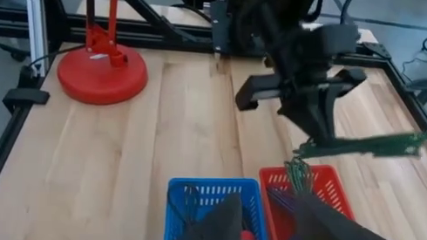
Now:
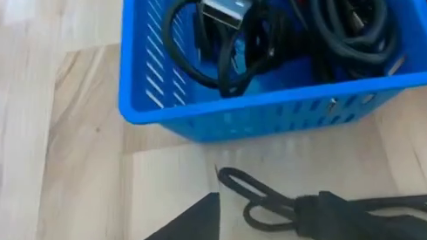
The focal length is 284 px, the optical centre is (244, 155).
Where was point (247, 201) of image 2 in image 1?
out of view
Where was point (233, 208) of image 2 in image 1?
out of view
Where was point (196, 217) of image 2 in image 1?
on the gripper
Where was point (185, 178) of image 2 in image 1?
out of view
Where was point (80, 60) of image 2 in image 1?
out of view
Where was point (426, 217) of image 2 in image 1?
out of view
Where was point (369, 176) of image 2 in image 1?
out of view
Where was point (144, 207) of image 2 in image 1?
out of view
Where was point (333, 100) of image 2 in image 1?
out of view
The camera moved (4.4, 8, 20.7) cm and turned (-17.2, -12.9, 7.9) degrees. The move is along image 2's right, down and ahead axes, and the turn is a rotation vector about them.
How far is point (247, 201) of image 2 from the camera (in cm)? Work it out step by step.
In image 1: out of view, so can't triangulate
Depth by eye: about 14.1 cm
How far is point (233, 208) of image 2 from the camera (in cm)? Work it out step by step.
In image 1: out of view, so can't triangulate
Depth by eye: about 14.1 cm
